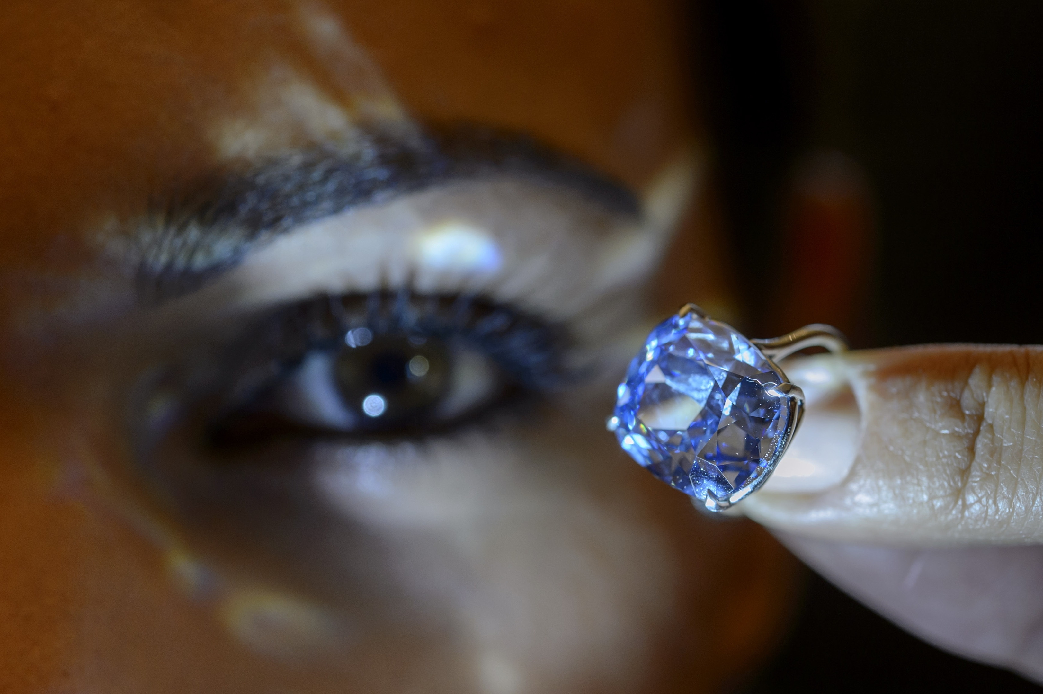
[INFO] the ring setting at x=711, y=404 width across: 1.5cm
